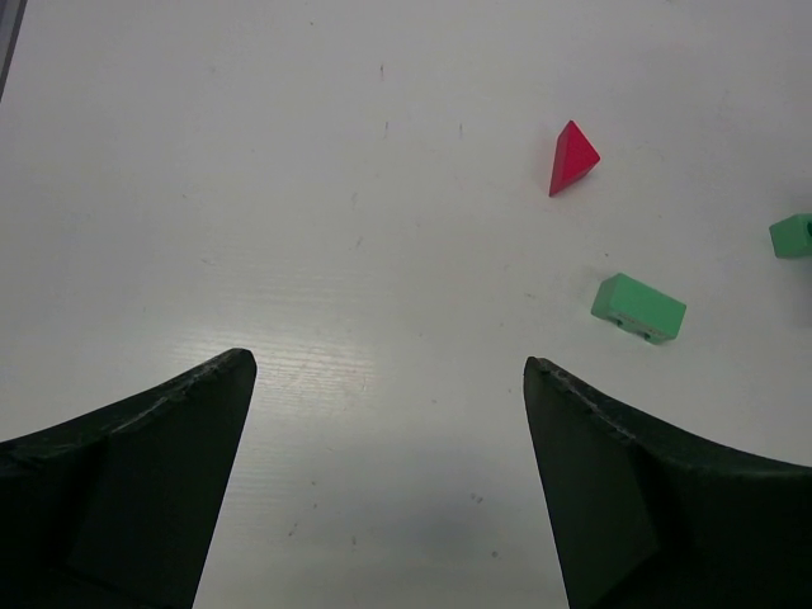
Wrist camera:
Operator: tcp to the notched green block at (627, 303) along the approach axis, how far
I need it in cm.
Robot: Still 16.0 centimeters.
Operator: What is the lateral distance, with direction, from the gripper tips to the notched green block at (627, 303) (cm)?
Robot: Approximately 17.2 centimeters right.
